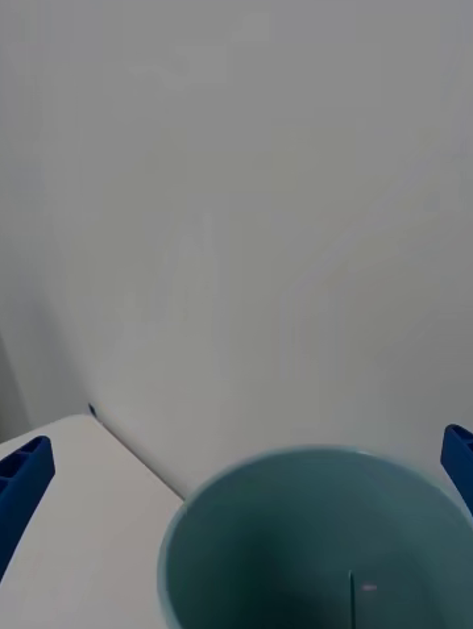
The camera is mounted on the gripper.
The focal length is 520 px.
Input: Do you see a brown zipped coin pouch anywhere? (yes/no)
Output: No.
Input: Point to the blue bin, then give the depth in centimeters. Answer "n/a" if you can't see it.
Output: 330,587, 37 cm
